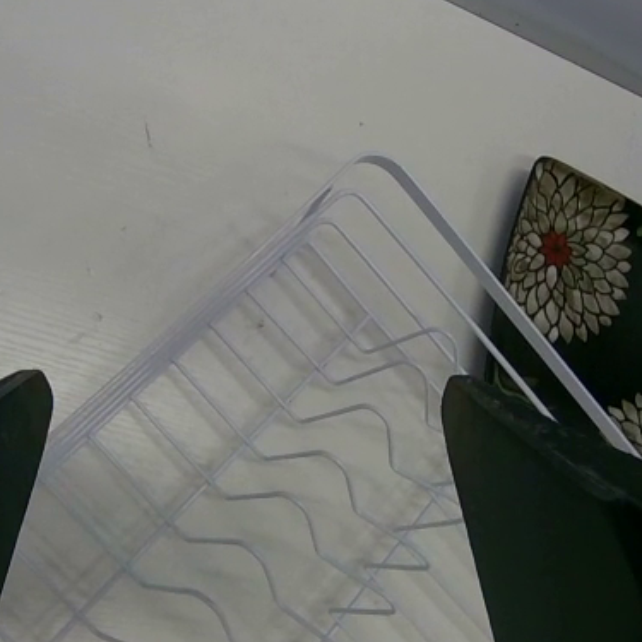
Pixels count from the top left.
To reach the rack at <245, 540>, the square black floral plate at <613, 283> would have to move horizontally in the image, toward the left.
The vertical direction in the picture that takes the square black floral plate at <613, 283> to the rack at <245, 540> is down.
